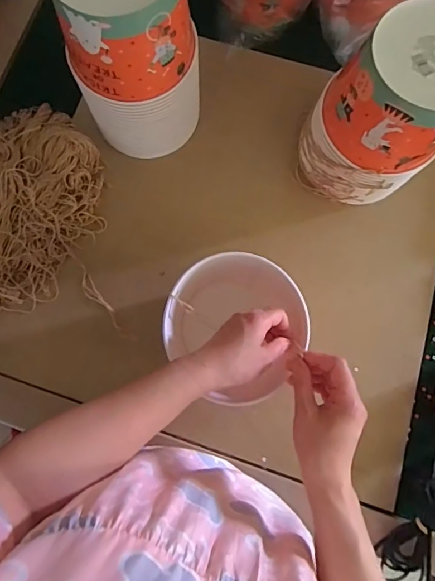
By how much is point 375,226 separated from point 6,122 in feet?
1.90

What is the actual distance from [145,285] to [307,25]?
0.48 meters

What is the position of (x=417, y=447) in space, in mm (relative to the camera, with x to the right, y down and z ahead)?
(259, 197, 636)

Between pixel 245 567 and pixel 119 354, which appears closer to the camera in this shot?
pixel 245 567

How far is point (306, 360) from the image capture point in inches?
18.35

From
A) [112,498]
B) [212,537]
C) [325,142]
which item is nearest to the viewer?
[112,498]

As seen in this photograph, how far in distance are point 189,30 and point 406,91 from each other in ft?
0.79

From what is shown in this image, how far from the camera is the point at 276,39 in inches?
26.70

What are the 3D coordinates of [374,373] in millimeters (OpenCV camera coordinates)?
(210, 106, 639)

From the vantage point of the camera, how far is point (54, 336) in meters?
0.63

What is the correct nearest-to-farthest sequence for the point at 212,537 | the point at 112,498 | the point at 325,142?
the point at 112,498 → the point at 212,537 → the point at 325,142

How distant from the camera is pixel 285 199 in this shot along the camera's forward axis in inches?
27.24

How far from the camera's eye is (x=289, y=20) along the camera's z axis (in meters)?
0.65

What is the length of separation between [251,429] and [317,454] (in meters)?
0.22

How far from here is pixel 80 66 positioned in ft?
1.51

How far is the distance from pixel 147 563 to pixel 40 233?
1.440 feet

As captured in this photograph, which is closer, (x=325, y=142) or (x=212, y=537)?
(x=212, y=537)

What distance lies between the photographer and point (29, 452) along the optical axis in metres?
0.40

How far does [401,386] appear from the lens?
638 millimetres

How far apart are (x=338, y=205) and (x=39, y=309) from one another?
46.3 centimetres

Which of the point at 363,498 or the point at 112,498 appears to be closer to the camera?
the point at 112,498

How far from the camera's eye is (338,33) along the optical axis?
0.66 metres

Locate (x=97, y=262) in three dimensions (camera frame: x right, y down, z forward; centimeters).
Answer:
(-17.5, -4.4, 64.1)
